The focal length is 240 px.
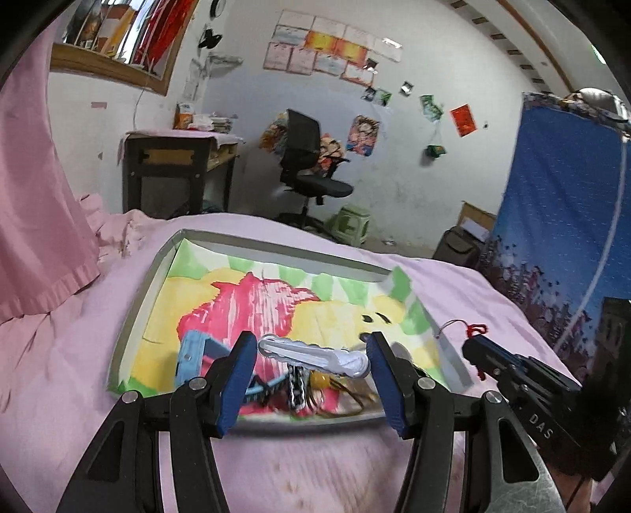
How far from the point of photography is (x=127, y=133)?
61.4cm

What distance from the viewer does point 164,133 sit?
0.661 metres

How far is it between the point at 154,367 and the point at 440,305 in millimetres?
469

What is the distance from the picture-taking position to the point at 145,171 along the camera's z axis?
2.413ft

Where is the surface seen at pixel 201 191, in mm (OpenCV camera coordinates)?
(-432, -328, 844)

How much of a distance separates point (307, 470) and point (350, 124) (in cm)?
224.6

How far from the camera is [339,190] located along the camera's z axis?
1.618 meters

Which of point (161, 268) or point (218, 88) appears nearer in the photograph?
point (161, 268)

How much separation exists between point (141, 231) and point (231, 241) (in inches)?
16.17

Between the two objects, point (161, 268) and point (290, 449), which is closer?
point (290, 449)

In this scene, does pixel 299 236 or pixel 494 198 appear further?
pixel 494 198

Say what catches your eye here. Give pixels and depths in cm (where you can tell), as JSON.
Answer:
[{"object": "green stool", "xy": [351, 225], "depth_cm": 203.8}, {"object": "blue wristband", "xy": [193, 355], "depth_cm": 14.5}, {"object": "pink curtain", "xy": [36, 197]}, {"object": "dark desk", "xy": [174, 170], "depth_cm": 77.0}, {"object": "silver hair clip", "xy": [316, 355], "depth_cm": 10.8}, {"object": "blue patterned cloth", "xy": [560, 221]}]

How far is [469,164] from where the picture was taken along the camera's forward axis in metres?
2.127

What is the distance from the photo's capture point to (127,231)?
50.2cm

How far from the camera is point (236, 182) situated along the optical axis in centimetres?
191.6

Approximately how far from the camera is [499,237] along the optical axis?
44.16 inches

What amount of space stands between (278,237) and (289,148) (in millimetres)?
1263

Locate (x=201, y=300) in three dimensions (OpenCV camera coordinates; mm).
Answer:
(-121, 28, 245)
